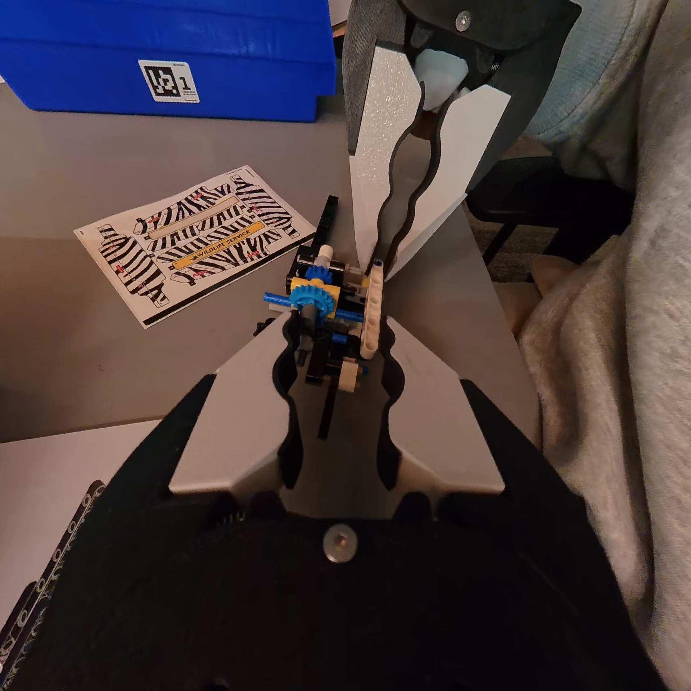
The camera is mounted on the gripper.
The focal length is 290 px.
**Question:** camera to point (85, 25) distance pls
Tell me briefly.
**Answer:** It's about 223mm away.

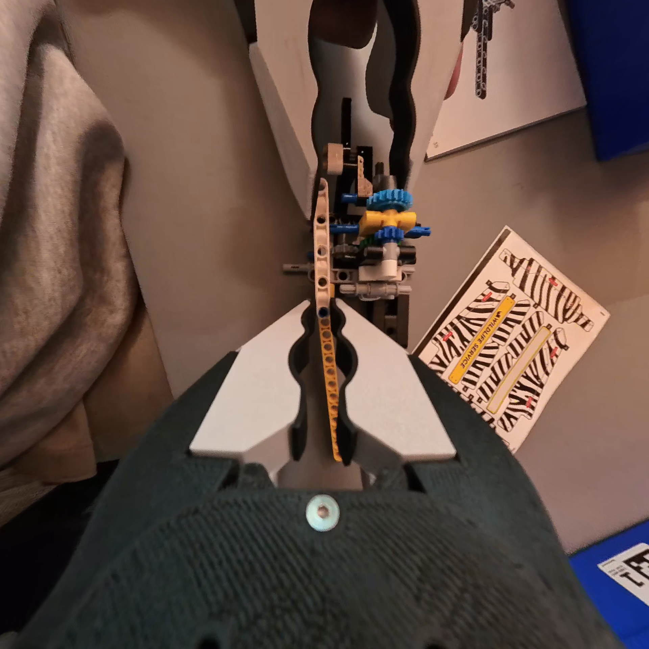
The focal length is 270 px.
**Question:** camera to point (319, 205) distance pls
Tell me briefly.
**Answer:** It's about 139mm away.

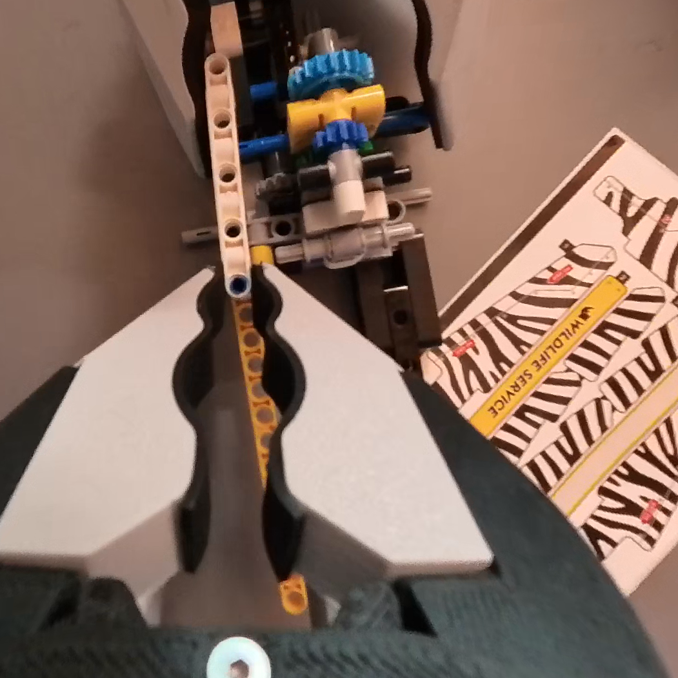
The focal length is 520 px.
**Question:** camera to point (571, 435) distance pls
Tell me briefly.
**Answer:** It's about 196mm away.

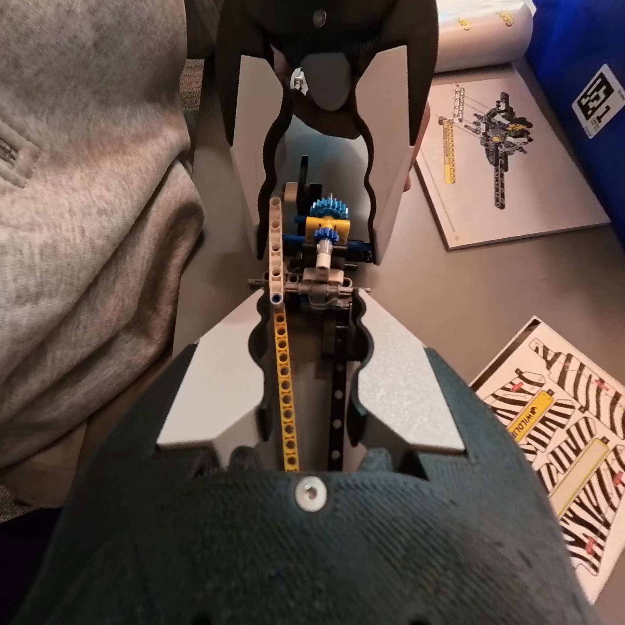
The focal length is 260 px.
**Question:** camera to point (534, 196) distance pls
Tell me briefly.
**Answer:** It's about 208mm away.

